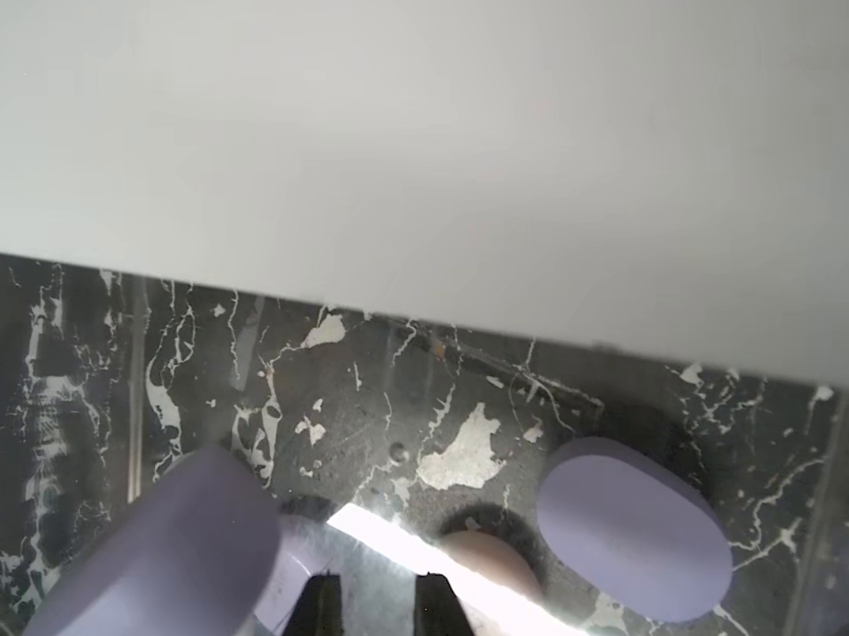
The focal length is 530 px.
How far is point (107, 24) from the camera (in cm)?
7.1
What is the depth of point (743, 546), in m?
0.18
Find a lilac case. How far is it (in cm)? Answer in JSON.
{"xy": [631, 526], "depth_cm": 16.8}
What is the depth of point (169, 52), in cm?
6.8
